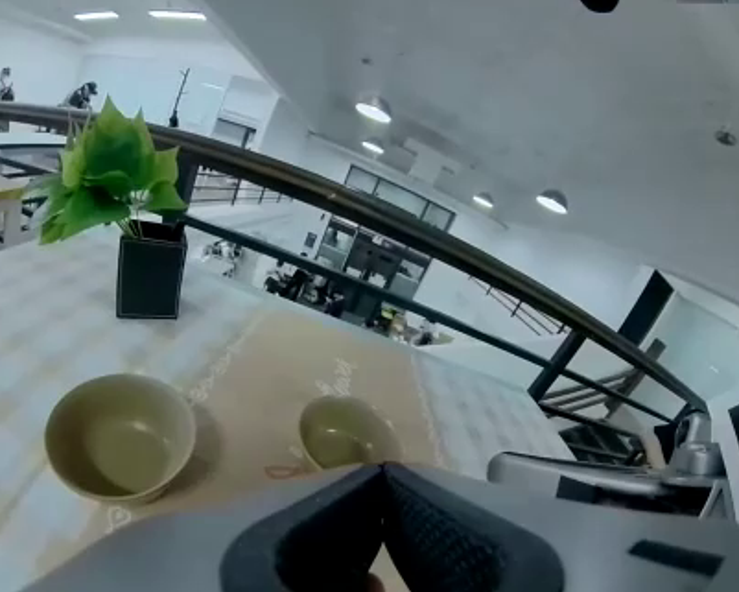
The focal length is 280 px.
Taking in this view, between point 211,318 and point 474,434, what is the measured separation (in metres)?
0.478

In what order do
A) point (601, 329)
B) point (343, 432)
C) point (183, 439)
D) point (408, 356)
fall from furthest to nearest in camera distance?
1. point (601, 329)
2. point (408, 356)
3. point (343, 432)
4. point (183, 439)

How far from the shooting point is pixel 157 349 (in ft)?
1.011

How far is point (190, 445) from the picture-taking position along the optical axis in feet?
0.595

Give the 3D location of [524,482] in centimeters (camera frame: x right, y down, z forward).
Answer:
(8.7, 10.3, 12.3)

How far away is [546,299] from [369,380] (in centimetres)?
69.8

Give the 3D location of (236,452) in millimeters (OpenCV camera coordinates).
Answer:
(-133, 152, 236)

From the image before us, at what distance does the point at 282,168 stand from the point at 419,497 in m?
0.769

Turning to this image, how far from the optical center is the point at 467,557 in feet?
0.170

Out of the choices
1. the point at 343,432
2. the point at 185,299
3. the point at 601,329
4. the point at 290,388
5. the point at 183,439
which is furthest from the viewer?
the point at 601,329

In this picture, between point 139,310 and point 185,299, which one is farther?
point 185,299

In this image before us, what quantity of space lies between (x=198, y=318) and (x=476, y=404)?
53.2cm

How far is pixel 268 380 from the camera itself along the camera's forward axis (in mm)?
351

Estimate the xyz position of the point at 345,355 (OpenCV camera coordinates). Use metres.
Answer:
(-0.043, 0.105, 0.488)

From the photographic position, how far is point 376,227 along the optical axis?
750 millimetres

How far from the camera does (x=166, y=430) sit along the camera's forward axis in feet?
0.645

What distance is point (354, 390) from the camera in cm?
40.8

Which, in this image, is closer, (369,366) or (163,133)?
(369,366)

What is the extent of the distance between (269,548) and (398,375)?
0.470 m

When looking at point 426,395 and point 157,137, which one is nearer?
point 426,395

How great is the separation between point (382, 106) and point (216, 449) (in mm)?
4310

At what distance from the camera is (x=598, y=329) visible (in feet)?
2.818

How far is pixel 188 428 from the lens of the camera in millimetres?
192
